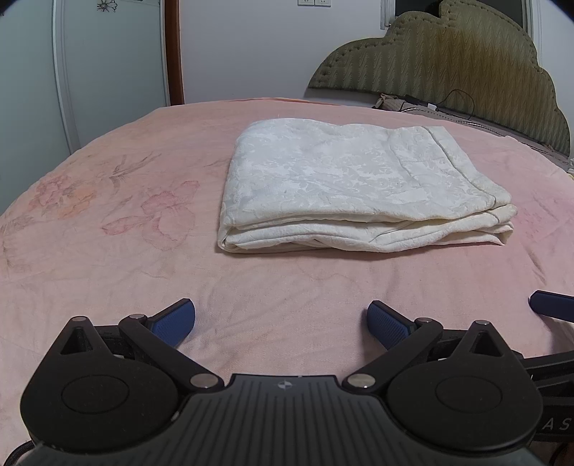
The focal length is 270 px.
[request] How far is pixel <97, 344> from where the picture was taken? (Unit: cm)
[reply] I'd say 6.5 cm.
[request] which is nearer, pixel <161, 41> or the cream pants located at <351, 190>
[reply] The cream pants located at <351, 190> is the nearer one.
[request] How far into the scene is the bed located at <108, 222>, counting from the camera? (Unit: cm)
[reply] It's 19.3 cm away.
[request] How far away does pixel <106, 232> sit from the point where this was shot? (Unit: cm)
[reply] Depth: 18.4 cm.
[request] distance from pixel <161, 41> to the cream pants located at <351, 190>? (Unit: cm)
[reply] 150.1 cm
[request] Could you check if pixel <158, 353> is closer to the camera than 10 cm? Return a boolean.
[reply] true
